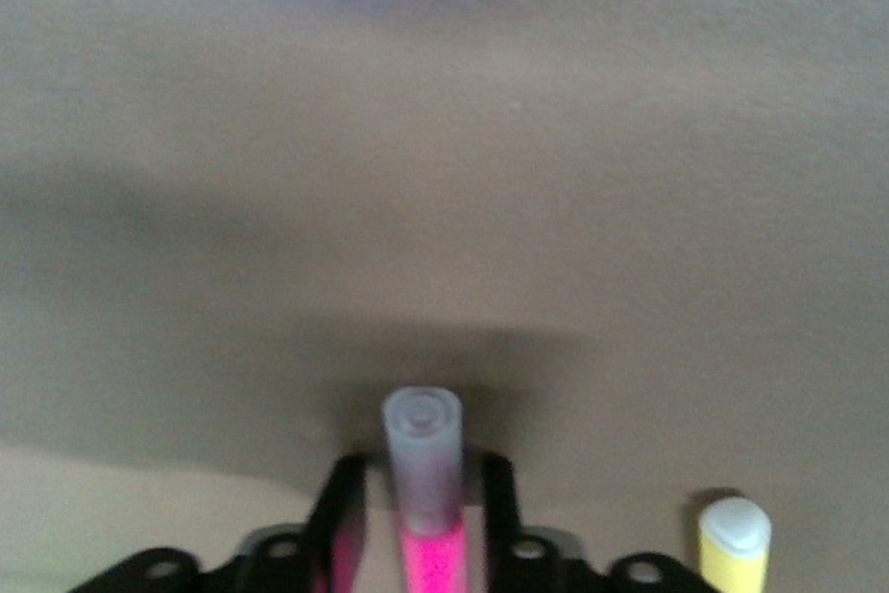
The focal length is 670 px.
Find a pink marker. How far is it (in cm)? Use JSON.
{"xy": [420, 413], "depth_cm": 13.6}
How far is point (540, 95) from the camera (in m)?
0.10
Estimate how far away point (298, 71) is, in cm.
9.7
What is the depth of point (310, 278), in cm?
12.0
